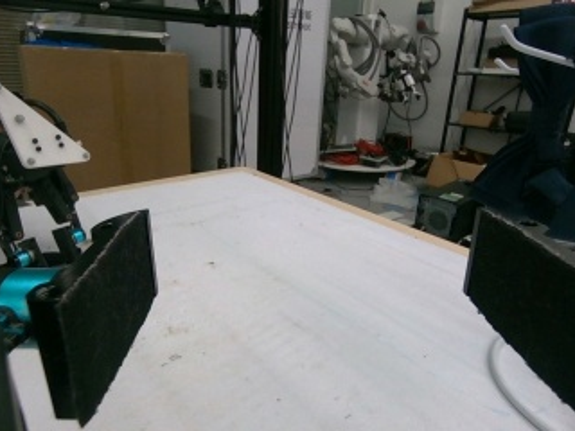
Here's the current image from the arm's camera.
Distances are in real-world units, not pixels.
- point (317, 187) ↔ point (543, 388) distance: 264 centimeters.
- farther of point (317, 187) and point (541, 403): Point (317, 187).
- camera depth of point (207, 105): 238 centimeters.
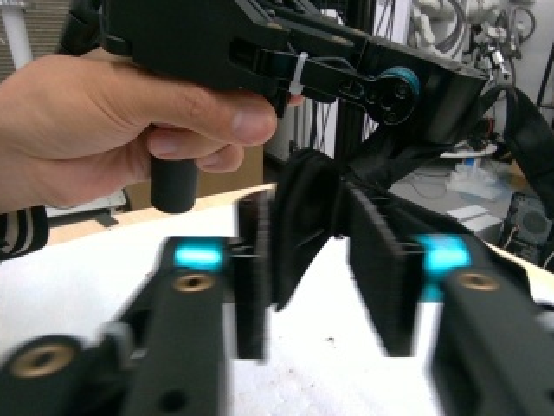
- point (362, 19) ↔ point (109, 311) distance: 126 centimeters.
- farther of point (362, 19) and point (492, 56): Point (492, 56).
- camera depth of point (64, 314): 35 centimeters.
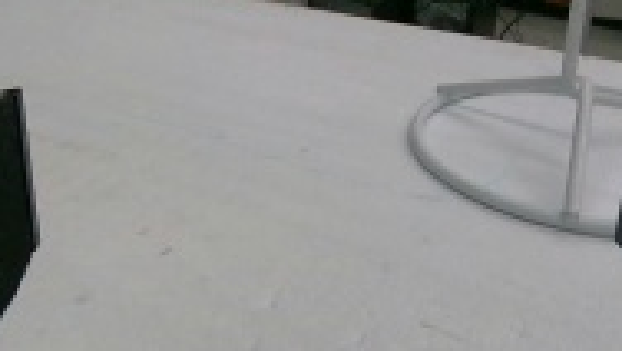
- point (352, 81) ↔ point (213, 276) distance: 18 centimeters.
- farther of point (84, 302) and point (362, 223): Point (362, 223).
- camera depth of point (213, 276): 23 centimeters.
